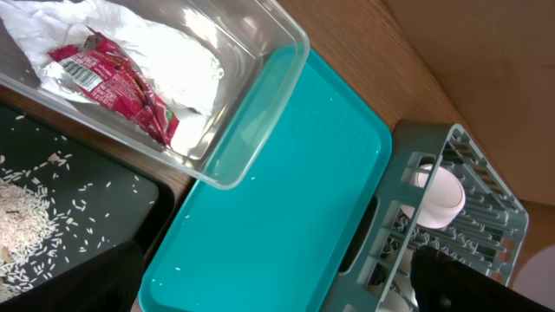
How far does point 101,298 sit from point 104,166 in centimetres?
26.8

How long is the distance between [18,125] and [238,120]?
0.707 feet

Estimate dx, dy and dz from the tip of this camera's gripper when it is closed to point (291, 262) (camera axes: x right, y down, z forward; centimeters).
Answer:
(2.2, 13.5, 35.6)

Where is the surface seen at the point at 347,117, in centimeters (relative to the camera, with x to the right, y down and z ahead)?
(11.5, -6.7, 47.4)

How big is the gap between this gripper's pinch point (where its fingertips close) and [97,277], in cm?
5.1

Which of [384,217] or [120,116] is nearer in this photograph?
[120,116]

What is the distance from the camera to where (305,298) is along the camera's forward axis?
47.7cm

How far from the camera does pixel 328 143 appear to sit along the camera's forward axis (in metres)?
0.46

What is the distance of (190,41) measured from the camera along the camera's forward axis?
0.30 metres

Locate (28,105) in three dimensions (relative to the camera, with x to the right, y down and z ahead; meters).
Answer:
(-0.236, -0.049, 0.262)

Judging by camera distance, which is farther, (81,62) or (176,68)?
(176,68)

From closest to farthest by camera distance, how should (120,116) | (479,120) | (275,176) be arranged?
(120,116), (275,176), (479,120)

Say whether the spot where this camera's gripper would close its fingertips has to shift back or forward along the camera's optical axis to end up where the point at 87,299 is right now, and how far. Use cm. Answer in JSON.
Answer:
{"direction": "back", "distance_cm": 2.7}

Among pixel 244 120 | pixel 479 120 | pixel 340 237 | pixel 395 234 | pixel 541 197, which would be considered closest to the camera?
pixel 244 120

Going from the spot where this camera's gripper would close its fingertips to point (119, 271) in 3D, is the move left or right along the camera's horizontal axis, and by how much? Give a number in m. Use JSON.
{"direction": "left", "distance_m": 0.045}

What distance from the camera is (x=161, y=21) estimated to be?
1.018ft

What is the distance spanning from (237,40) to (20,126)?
243 mm

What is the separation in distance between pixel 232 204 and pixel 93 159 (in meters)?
0.17

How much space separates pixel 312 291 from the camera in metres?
0.48

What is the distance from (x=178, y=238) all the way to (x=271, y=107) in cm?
20.3

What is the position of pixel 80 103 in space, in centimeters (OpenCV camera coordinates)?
(-18.3, -4.9, 25.7)

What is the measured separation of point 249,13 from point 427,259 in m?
0.30

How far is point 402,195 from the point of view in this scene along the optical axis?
1.586ft

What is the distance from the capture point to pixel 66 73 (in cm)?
23.2

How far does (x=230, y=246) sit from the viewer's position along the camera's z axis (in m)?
0.39

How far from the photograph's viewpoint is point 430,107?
610 millimetres

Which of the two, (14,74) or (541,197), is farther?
(541,197)
